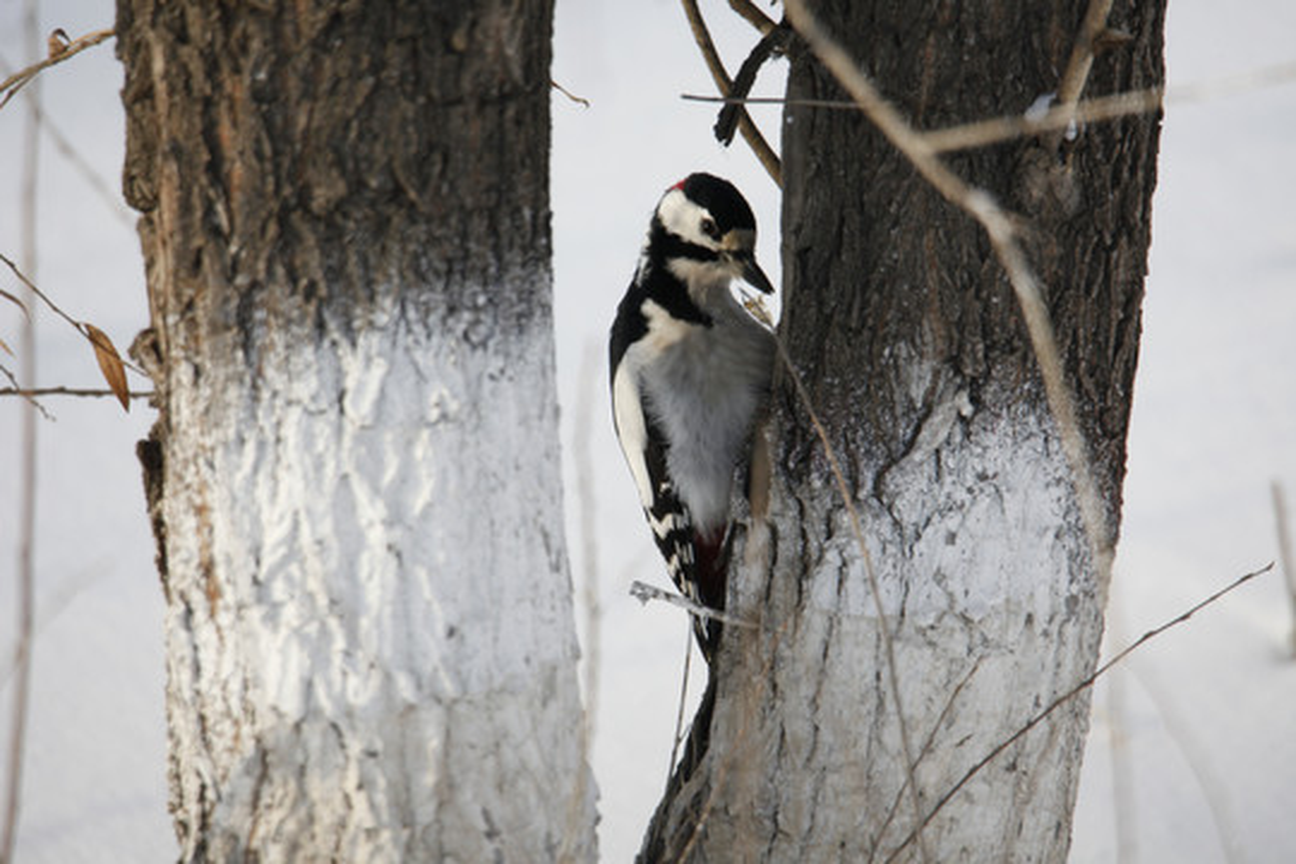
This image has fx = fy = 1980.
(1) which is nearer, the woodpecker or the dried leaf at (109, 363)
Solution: dried leaf
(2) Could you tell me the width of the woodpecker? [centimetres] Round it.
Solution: 7
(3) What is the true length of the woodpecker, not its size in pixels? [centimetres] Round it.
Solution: 23
